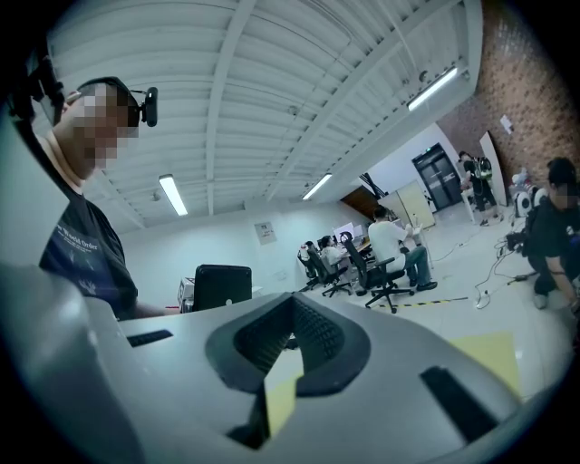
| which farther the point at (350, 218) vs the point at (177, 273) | point at (350, 218) |
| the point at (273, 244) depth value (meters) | 3.62 |
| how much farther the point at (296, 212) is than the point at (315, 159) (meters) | 1.33 |
